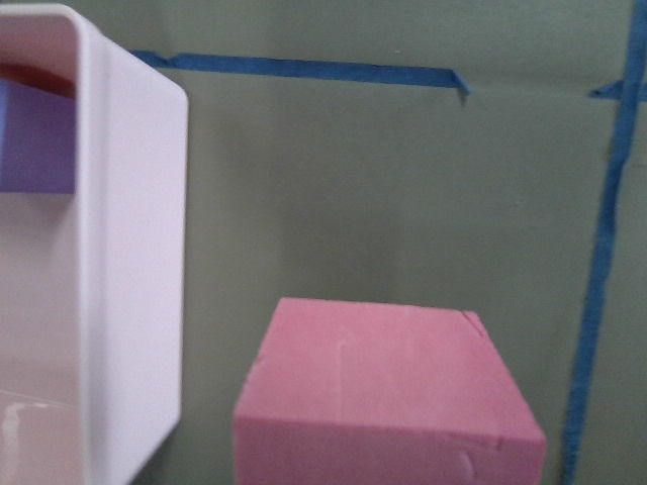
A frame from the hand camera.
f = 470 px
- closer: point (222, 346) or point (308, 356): point (308, 356)
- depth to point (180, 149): 11.5 inches
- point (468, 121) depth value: 11.0 inches
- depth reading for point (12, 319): 12.9 inches
